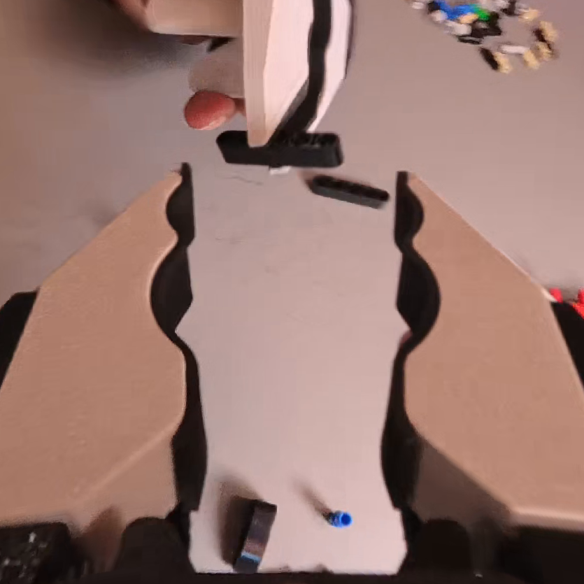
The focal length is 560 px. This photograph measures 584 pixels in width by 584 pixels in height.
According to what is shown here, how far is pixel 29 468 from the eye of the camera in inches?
2.74

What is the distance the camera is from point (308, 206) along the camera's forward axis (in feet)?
0.890

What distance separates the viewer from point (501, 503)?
2.60 inches

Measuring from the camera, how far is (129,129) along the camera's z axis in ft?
0.857

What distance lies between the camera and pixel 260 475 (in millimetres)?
228
